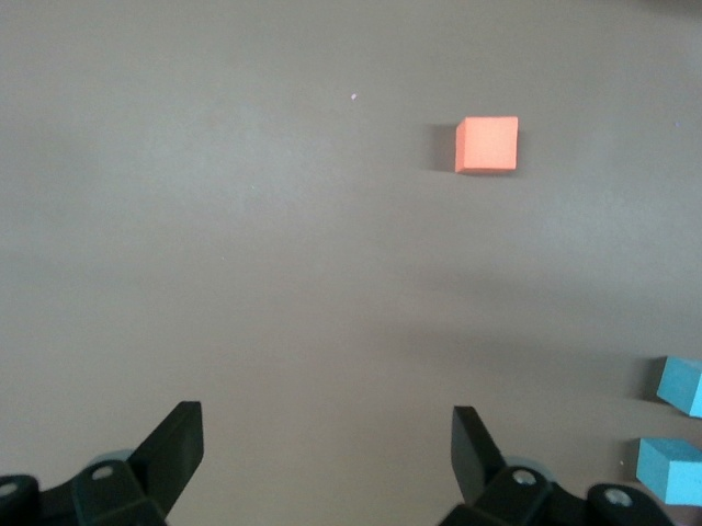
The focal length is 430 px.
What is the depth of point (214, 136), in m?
0.57
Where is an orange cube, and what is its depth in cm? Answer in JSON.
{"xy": [486, 139], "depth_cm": 50.5}
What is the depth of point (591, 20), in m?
0.54
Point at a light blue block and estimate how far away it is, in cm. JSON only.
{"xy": [669, 468], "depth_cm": 54.6}
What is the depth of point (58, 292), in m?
0.61
